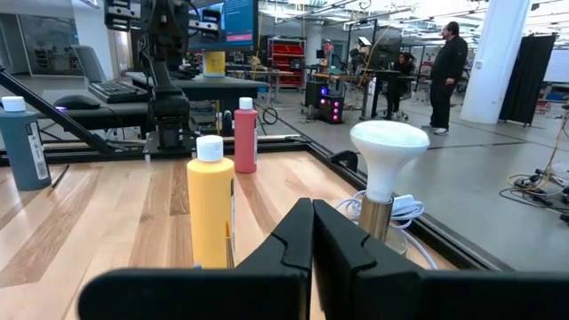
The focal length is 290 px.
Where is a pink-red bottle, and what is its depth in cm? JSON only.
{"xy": [245, 134], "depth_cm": 62.2}
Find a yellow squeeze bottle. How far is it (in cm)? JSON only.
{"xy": [212, 204], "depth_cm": 31.0}
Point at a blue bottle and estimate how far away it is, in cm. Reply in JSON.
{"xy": [22, 142], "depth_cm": 49.1}
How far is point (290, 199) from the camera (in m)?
0.543
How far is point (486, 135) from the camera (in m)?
4.954
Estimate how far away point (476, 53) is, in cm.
511.9
